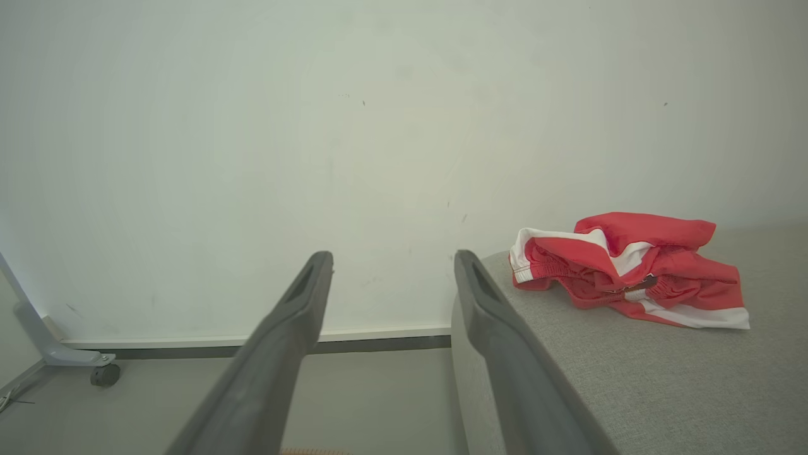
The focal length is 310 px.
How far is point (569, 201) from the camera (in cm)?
62.0
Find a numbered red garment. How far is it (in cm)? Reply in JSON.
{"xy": [627, 264], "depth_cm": 30.9}
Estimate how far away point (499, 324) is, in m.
0.08
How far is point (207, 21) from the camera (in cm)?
51.8
